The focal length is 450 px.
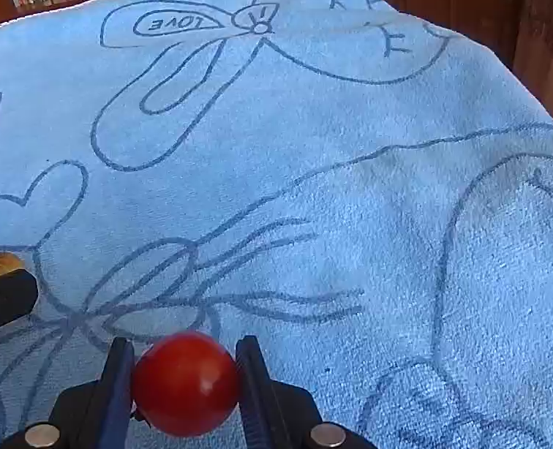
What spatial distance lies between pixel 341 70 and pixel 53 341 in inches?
9.08

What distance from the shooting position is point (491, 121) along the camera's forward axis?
221 millimetres

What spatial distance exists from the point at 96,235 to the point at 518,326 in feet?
0.625

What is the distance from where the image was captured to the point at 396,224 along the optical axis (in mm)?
191

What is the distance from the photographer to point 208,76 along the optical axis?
0.290 meters

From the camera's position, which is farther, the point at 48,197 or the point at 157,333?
the point at 48,197

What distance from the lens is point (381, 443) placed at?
0.130m

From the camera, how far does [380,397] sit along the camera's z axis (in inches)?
5.57

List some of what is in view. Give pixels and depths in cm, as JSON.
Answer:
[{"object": "glossy red fruit", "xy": [186, 384], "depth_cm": 10.5}]

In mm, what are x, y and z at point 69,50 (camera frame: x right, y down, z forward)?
(-185, -164, 363)

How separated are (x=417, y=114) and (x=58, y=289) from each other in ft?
0.689

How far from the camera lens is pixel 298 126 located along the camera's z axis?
24.8cm

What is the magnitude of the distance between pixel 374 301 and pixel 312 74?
0.166 meters

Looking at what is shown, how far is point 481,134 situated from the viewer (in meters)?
0.219

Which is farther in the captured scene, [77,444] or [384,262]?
[384,262]

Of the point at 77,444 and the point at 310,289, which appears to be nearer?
the point at 77,444

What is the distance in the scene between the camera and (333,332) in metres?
0.162

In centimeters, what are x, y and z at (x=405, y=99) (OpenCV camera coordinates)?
(7.8, -7.2, 25.2)
